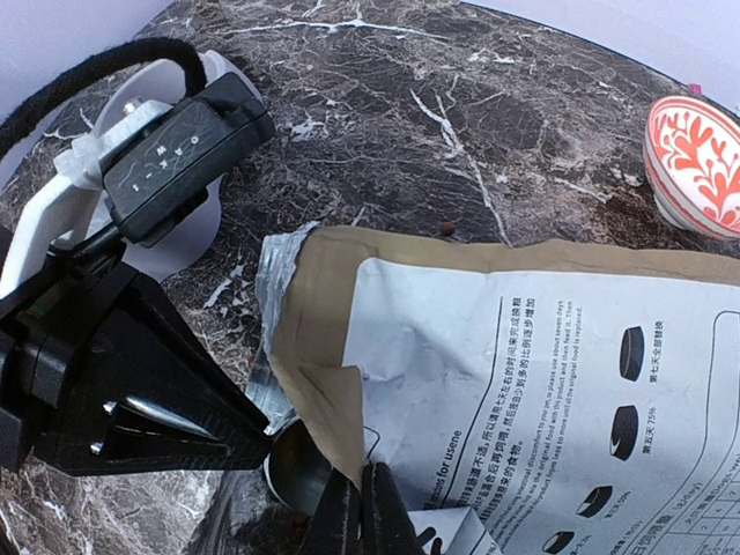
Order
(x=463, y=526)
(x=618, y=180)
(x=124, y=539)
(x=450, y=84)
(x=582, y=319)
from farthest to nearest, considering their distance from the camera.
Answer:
(x=450, y=84)
(x=618, y=180)
(x=124, y=539)
(x=582, y=319)
(x=463, y=526)

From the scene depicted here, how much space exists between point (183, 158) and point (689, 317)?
0.577ft

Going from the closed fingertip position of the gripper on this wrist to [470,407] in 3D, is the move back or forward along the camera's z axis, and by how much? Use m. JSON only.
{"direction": "forward", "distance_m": 0.030}

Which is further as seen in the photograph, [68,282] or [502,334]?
[502,334]

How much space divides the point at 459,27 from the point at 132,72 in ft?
1.306

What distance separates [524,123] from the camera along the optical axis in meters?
0.279

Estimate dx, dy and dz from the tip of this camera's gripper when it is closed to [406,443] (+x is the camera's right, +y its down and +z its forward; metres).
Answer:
(0.015, 0.001, 0.026)

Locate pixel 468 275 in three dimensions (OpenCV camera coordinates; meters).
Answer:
(0.041, -0.001, 0.146)

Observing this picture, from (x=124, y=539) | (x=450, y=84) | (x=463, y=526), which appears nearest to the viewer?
(x=463, y=526)

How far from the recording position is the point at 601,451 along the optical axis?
0.107 metres

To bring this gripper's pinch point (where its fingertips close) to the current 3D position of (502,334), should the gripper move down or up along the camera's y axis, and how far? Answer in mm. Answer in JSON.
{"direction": "up", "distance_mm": 32}

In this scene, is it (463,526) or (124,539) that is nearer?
(463,526)

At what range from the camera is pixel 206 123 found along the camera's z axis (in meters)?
0.090

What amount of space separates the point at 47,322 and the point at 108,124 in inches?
11.85

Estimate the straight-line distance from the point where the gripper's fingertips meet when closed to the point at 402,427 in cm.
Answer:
3.3

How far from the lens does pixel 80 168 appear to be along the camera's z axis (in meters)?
0.081

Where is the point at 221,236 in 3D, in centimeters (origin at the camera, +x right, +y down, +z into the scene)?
(-10.1, -3.1, 27.9)

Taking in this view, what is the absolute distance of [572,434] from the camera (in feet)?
0.362

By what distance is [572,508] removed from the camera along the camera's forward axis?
0.105m

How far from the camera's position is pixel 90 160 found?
0.082m

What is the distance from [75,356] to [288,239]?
0.307ft

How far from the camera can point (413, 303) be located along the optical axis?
149 mm

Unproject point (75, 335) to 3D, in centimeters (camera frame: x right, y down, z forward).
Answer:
(-7.5, 1.5, 8.5)

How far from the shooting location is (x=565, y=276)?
0.427 feet

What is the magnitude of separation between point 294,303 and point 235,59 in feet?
1.152

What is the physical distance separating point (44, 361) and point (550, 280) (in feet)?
0.517

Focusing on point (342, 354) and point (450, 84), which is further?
point (450, 84)
